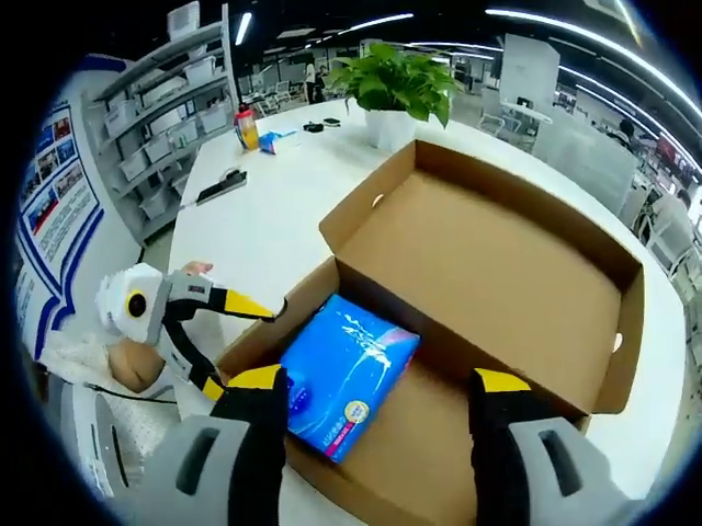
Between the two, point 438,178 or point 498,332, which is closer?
point 498,332

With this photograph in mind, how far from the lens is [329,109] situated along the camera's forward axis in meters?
1.133

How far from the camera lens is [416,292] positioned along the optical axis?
18.6 centimetres

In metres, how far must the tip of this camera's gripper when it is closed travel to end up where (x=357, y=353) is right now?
0.060

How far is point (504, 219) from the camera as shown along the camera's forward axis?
0.660 ft

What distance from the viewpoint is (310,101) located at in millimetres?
4299

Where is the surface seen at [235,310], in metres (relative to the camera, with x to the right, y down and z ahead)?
(-0.116, 0.037, 0.172)

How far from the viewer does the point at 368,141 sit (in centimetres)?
65.8

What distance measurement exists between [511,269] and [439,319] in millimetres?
82

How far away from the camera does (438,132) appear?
0.759 m

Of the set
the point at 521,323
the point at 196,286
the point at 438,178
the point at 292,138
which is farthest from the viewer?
the point at 292,138

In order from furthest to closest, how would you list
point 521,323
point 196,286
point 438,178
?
point 438,178 > point 196,286 > point 521,323

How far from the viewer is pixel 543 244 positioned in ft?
0.587

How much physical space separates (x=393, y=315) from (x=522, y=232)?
0.498ft

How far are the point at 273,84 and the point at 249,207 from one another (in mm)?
5983

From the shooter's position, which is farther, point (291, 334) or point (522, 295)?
point (291, 334)

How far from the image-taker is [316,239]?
1.187 feet

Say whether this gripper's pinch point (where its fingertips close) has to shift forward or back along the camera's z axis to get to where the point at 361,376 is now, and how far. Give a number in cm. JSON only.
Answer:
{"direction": "forward", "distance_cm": 4.0}

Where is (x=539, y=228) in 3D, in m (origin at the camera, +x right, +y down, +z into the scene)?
(0.172, -0.040, 0.188)

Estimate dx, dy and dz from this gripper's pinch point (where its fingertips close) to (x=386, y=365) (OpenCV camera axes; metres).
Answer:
(0.002, 0.024, 0.047)

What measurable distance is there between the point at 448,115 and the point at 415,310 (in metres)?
0.571

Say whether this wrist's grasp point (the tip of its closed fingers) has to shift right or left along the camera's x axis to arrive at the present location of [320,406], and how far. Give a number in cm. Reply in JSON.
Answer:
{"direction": "left", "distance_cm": 5.0}

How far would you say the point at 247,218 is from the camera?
1.352 feet

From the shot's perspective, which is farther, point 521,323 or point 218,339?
point 218,339

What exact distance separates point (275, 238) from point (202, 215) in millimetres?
267

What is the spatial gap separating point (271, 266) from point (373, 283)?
197mm

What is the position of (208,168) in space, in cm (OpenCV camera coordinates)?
(-60.9, -37.4, 65.3)
